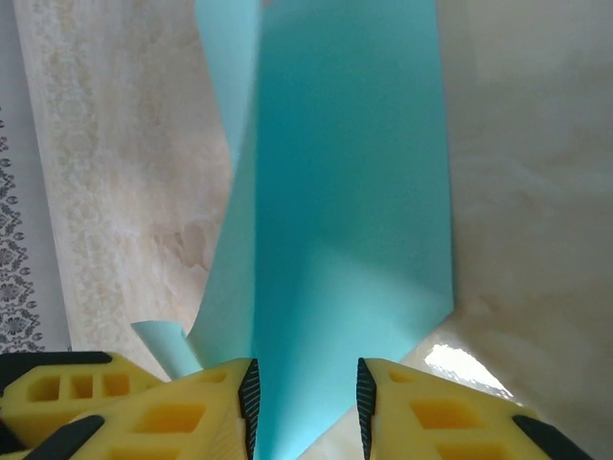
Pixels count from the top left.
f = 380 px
**Question:** what's the gap in depth from point <559, 203> to the creased paper @ <345, 192>
Tell me briefly.
**Answer:** Something like 4.3 centimetres.

**Question:** Tell me how far into the scene point <301, 261> sits, measured from the camera. Tell me briefly.
**Answer:** Looks like 13.7 centimetres.

**Question:** Can you tell how far point <322, 199> is from the camera? Tell me briefly.
**Answer:** Roughly 12.8 centimetres from the viewpoint.

**Question:** How far from the camera would you say point <279, 359> is? Tell me briefly.
**Answer:** About 15.1 centimetres.

**Question:** Depth to point <185, 388>, please. Tell me briefly.
**Answer:** 7.4 centimetres, roughly.

**Question:** Depth-wise, point <29, 331> or point <545, 91>: which comes first? Tell me briefly.
**Answer:** It looks like point <545, 91> is nearer.

